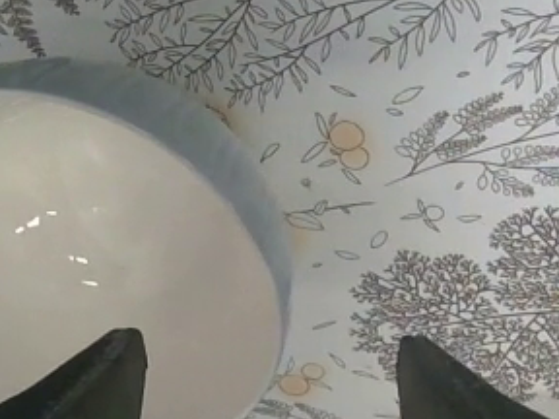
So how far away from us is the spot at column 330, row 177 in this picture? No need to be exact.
Somewhere near 0.24 meters.
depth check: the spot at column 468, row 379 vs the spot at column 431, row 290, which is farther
It's the spot at column 431, row 290.
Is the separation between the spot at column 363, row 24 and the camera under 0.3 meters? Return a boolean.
true
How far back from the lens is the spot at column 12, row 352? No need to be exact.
Its depth is about 0.23 meters.
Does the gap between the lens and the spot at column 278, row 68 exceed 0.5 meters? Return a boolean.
false
